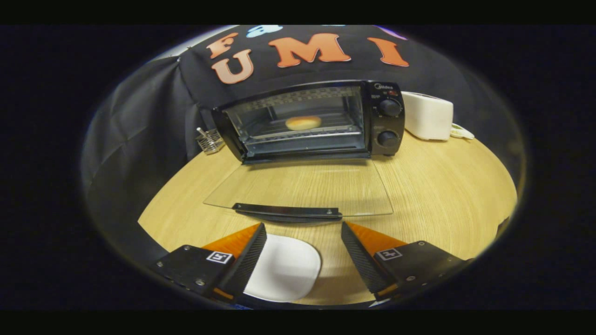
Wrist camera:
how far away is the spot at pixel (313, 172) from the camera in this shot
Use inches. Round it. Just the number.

12

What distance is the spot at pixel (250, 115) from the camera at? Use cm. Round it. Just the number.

38

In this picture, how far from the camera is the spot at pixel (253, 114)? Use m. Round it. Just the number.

0.40

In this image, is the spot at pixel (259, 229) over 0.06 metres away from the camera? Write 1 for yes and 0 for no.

1

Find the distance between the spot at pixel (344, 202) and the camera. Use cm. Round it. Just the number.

23

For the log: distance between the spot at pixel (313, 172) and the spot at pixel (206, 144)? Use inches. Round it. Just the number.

22

